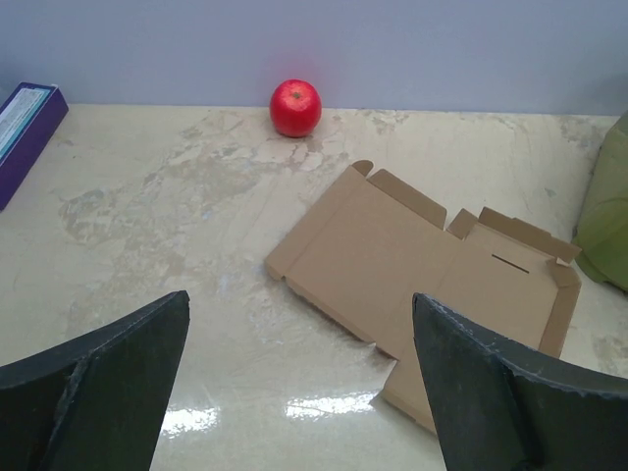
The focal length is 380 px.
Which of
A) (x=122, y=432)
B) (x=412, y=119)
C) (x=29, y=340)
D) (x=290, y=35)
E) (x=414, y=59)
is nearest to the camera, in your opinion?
(x=122, y=432)

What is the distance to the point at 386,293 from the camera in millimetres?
466

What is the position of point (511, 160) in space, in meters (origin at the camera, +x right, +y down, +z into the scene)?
(0.310, -0.127, 0.616)

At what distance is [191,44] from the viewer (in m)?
0.508

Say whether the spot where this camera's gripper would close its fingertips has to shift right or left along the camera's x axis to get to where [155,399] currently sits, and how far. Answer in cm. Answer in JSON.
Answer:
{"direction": "left", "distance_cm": 4.3}

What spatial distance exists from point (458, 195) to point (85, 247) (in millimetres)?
500

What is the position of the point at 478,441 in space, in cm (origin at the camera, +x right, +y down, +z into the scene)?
(3.7, 4.7, 8.8)

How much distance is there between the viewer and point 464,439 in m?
0.096

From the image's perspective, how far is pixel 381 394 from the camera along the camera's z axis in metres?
0.405

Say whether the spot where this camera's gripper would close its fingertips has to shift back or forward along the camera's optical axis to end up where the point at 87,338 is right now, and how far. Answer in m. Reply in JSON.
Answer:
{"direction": "back", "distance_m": 0.051}

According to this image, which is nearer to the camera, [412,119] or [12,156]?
[12,156]

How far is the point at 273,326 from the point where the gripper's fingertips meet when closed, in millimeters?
293

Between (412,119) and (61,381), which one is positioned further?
(412,119)

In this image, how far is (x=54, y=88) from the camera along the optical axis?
20.47 inches

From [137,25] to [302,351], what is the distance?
45.1cm

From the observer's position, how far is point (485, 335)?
0.101 metres

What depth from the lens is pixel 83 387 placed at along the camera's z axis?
0.081m

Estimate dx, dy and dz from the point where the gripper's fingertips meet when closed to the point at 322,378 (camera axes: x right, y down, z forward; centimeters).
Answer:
(1.0, 12.4, 25.8)

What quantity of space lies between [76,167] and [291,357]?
1.245 feet

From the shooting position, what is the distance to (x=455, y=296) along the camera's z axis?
47.6 cm

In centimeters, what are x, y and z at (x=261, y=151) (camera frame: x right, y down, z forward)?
(-8.6, -12.7, 55.7)

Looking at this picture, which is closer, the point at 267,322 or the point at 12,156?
the point at 267,322

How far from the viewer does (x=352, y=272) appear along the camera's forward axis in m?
0.475

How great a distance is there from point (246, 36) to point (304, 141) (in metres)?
0.161

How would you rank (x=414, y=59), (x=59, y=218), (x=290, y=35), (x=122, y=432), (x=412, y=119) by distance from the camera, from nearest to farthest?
(x=122, y=432), (x=59, y=218), (x=290, y=35), (x=414, y=59), (x=412, y=119)

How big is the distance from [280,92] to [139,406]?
0.492 metres

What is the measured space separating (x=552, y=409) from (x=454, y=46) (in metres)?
0.605
